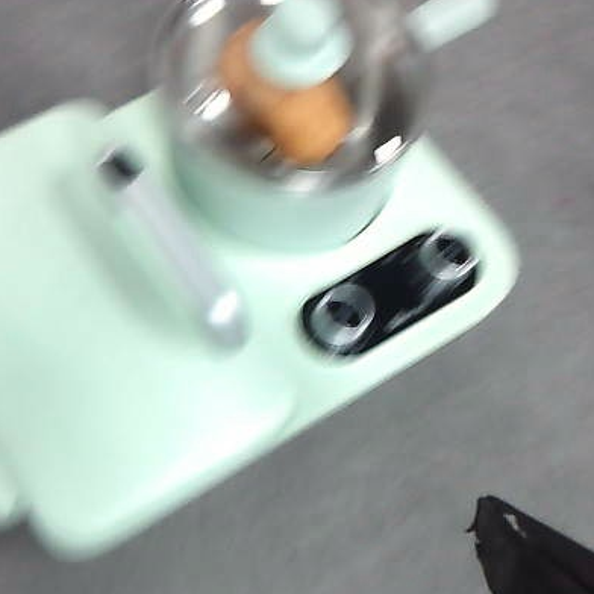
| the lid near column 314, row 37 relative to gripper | right by 5 centimeters / up by 10 centimeters / forward by 28 centimeters |
